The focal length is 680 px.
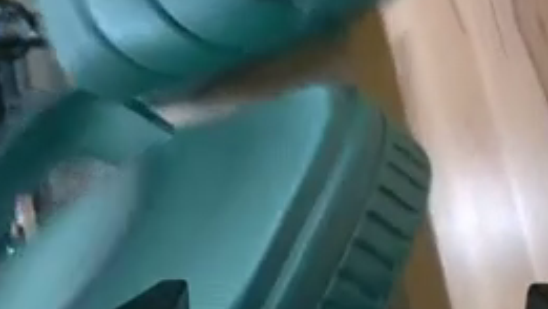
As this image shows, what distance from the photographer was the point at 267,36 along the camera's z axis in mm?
140

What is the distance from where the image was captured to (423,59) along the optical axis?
1.199 ft

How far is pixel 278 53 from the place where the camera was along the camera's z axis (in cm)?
14.9

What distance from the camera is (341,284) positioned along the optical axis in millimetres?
111

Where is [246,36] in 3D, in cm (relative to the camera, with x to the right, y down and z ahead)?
(-0.5, -2.4, 14.1)

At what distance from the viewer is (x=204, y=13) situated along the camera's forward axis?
140 mm

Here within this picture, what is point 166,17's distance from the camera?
146 millimetres

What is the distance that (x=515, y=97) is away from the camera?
0.311 metres

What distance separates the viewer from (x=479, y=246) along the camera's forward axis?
0.343 metres

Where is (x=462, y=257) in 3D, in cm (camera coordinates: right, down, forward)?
(10.0, 5.5, 35.5)

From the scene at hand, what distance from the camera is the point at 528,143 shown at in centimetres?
30.7

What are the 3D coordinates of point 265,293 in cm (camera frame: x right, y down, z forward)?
(-0.1, 2.3, 11.1)

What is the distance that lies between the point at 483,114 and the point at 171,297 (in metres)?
0.264
